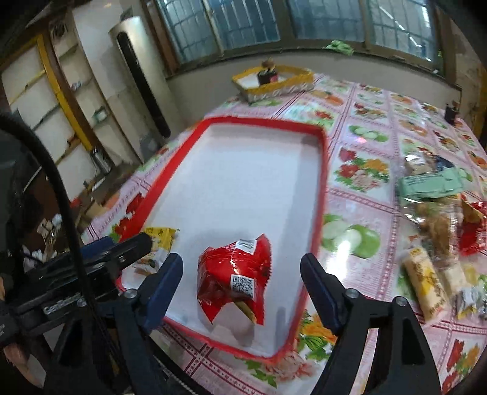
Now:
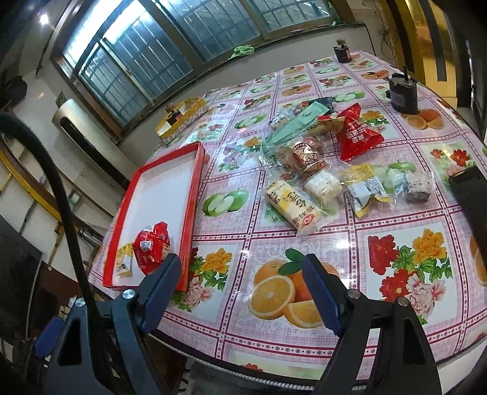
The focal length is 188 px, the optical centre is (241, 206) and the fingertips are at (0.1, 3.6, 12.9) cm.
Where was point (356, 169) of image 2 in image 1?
[467, 269]
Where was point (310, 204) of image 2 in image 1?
[443, 295]
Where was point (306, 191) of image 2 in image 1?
[441, 277]
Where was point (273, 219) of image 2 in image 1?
[404, 293]
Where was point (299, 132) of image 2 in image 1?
[439, 194]
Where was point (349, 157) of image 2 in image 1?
[464, 251]
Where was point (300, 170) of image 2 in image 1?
[442, 249]
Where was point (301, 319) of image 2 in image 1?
out of view
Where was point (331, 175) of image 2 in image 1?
[462, 272]
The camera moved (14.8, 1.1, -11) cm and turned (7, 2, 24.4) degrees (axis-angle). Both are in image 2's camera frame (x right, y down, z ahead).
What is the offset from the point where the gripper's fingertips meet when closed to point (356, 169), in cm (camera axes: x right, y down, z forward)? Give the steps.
Same point in image 1: (467, 269)
Lens distortion: too large to triangulate
Depth by eye ~ 19.3 cm
Right of the camera ~ 13.9 cm
Down from the camera ~ -4.4 cm
Offset = (right, down, depth) - fingertips = (13.9, -4.4, 19.3) - (0.1, 3.6, 12.9) = (13.8, -8.0, 6.4) cm
Between the fingers? no
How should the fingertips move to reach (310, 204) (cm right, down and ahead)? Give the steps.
Same point in image 1: (443, 295)
Lens distortion: too large to triangulate
Depth by eye ~ 19.6 cm
Right of the camera ~ 7.6 cm
Down from the camera ~ -0.2 cm
Offset = (right, down, depth) - fingertips = (7.6, -0.2, 19.6) - (0.1, 3.6, 12.9) = (7.5, -3.8, 6.7) cm
Between the fingers? no
